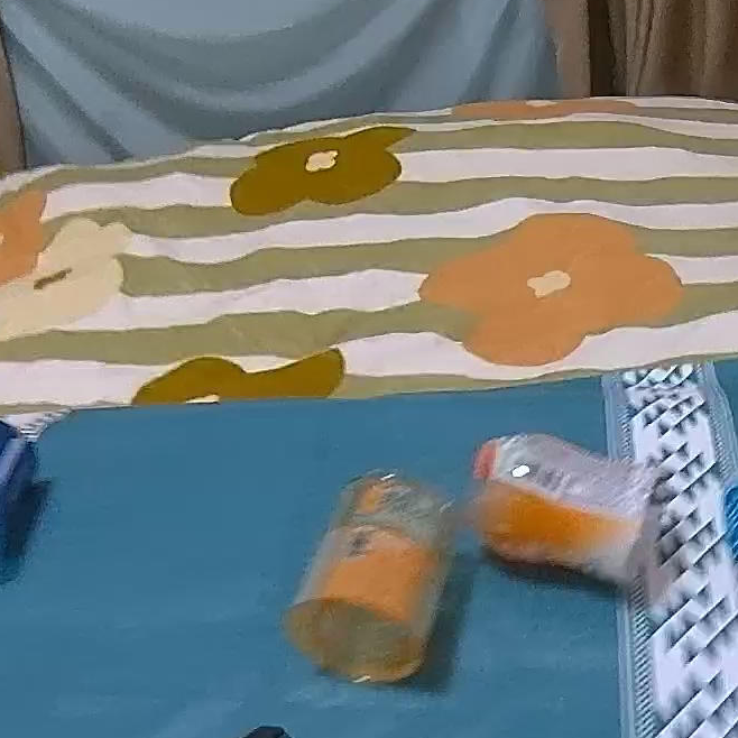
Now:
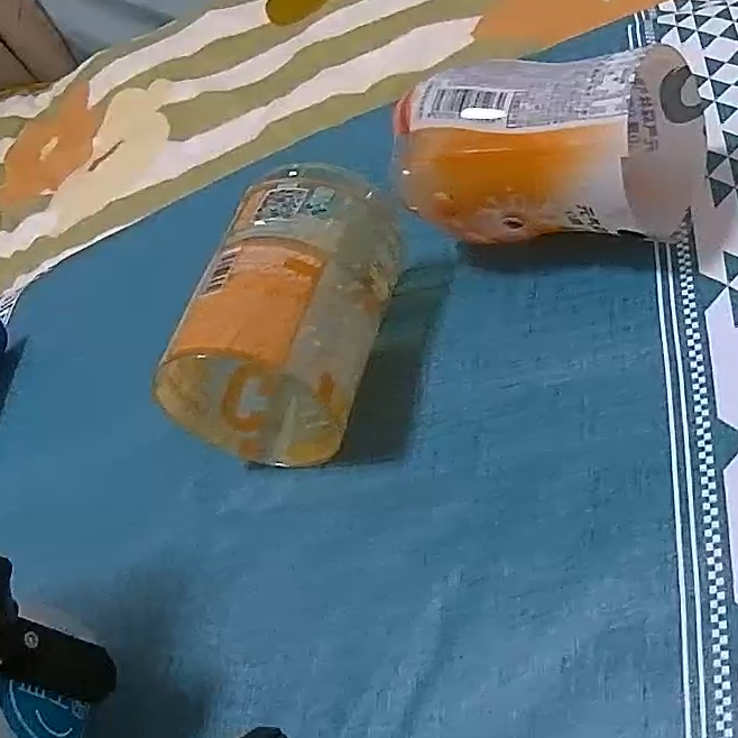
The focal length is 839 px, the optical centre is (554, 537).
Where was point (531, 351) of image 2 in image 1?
[534, 640]
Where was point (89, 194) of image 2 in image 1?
[30, 311]
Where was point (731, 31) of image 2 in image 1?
[680, 426]
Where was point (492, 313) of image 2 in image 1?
[506, 607]
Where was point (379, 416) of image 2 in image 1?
[422, 660]
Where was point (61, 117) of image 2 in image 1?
[9, 215]
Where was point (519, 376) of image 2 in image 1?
[526, 656]
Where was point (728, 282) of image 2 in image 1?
[663, 622]
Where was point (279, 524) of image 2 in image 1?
[342, 719]
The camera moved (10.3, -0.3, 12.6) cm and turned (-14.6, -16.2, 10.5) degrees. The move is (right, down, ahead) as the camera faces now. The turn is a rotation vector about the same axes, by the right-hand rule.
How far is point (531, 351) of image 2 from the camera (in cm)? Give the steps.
Same point in image 1: (534, 640)
Lens distortion: small
Corrected for the turn = (534, 640) rotated by (14.6, 16.2, -10.5) degrees = (776, 404)
Parallax in x = 776 − 531 = 245 px
Pixels from centre = 776 − 554 = 222 px
Depth = (focal length × move right − pixels from centre × move ahead) / parallax = (839 × 10.3 − 222 × 12.6) / 245 = (8641.7 − 2797.2) / 245 = 5844.5 / 245 = 23.9 cm
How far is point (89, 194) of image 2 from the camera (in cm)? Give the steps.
Same point in image 1: (30, 311)
Lens distortion: too large to triangulate
Depth ≈ 90.3 cm
